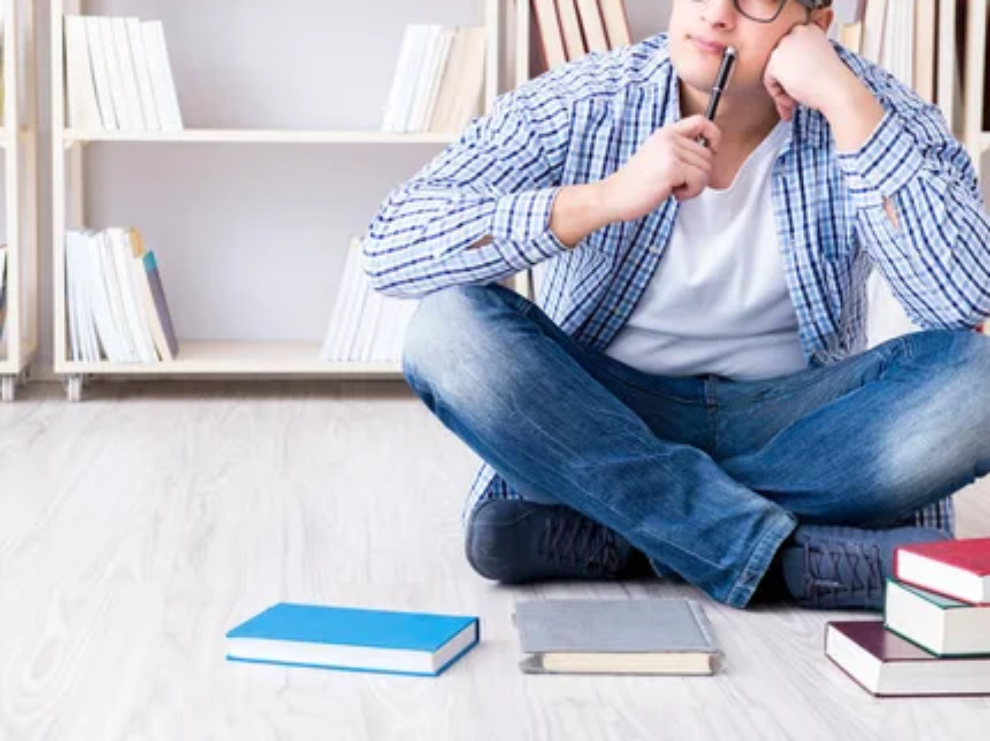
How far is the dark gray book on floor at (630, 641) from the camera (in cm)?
158.9
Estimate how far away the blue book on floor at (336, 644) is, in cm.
161.0
